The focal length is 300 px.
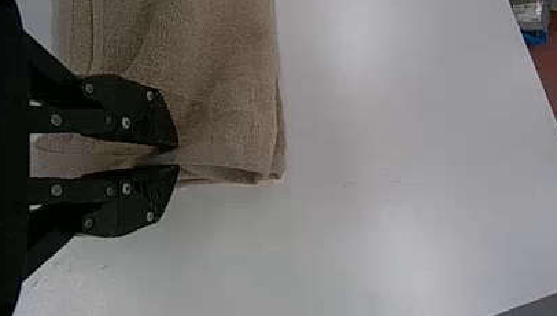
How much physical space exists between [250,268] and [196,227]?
50mm

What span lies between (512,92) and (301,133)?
11.74 inches

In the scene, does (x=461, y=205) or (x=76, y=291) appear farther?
(x=461, y=205)

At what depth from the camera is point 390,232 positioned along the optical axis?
266 millimetres

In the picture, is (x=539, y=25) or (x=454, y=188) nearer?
(x=454, y=188)

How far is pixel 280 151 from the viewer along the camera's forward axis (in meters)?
0.242

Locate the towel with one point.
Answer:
[217, 79]

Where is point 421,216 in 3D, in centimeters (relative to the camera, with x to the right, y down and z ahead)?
(13.5, 5.5, 28.1)

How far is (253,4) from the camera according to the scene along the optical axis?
0.255m

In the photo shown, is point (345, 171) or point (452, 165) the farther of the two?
point (452, 165)

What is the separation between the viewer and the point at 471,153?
321 mm

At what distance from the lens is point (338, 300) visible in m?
0.237

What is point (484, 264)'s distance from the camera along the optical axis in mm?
290

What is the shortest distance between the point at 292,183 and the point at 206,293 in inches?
4.13

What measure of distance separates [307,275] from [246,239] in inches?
2.24

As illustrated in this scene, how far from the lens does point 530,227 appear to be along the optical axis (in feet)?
1.050

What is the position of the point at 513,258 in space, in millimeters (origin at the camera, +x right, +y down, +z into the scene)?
(240, 103, 302)

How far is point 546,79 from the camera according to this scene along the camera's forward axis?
1.828 metres
